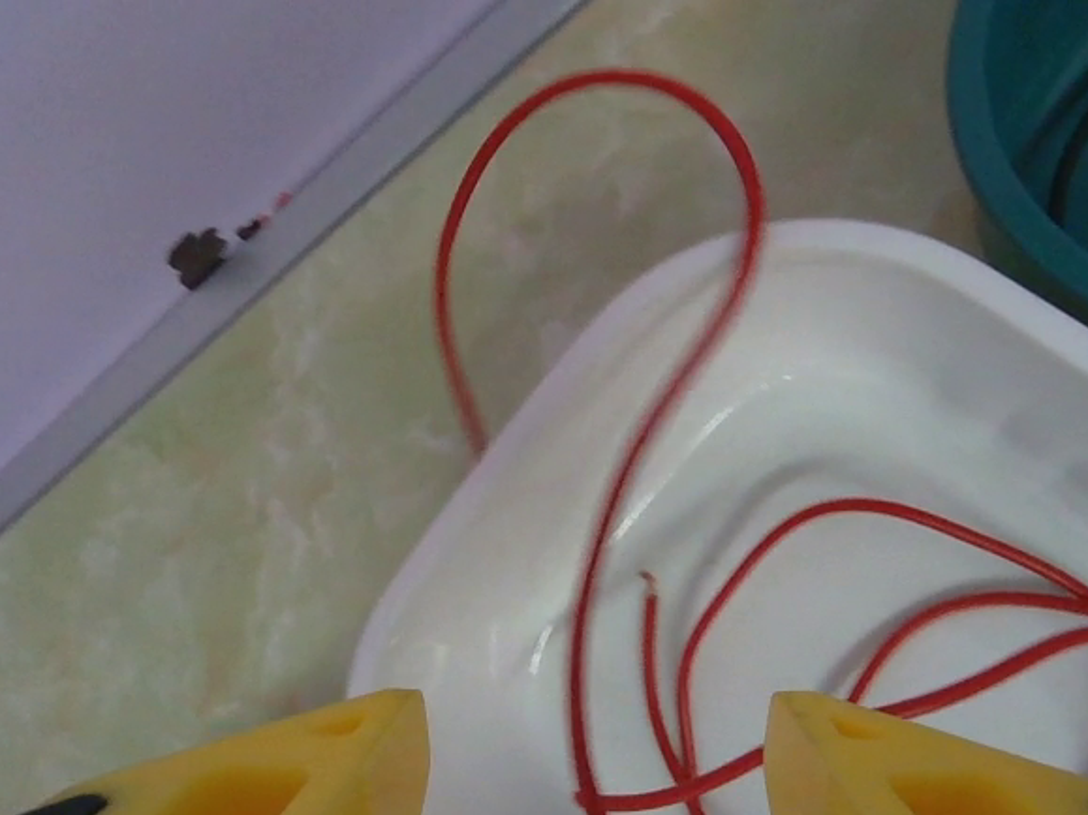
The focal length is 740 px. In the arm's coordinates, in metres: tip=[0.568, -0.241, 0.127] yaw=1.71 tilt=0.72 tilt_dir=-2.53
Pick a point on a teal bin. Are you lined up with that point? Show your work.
Teal bin: pixel (1068, 89)
Where the gripper would land if lowered straight down: (741, 612)
Gap right in the image ≈ 0.076 m
Gap up in the image ≈ 0.119 m
Image right, in the arm's axes = (cos(yaw), sin(yaw)) = (cos(1.71), sin(1.71)) = (-0.139, 0.990)
Image up, in the arm's axes = (-sin(yaw), cos(yaw)) = (-0.990, -0.139)
Move = gap right × image right + gap up × image up = 0.076 × (-0.139, 0.990) + 0.119 × (-0.990, -0.139) = (-0.128, 0.059) m
Goal = tip + move = (0.568, -0.241) + (-0.128, 0.059) = (0.440, -0.182) m
Distance to move = √((-0.128)² + 0.059²) = 0.141 m
Lined up (within 0.02 m)? 0.141 ≥ 0.02, so no
